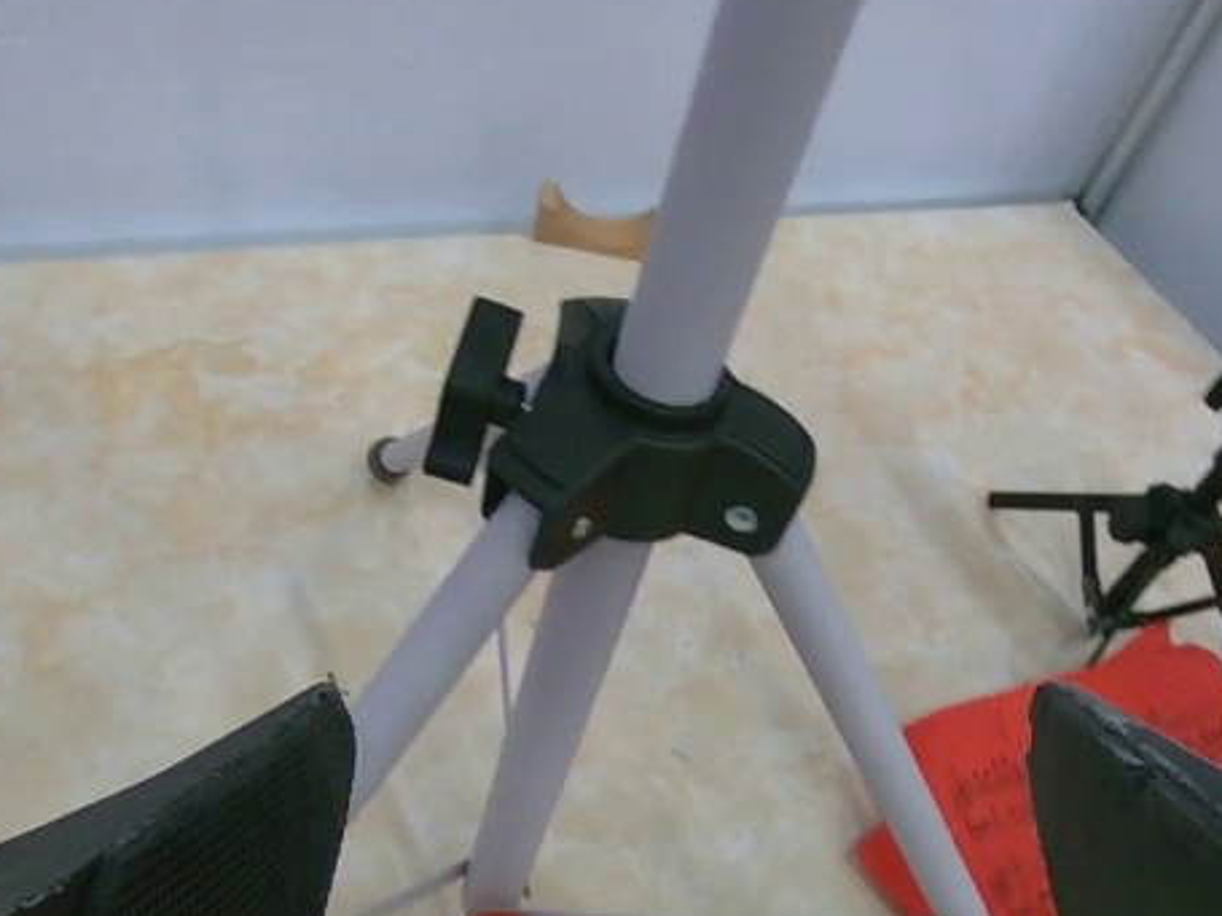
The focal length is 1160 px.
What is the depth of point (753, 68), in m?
0.161
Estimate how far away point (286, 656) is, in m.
0.449
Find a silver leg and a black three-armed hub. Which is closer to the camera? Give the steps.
Silver leg: at (793, 576), depth ~ 23.5 cm
Black three-armed hub: at (635, 468), depth ~ 20.5 cm
Comparison: 20.5 < 23.5
Closer to the camera: black three-armed hub
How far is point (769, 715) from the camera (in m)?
0.495
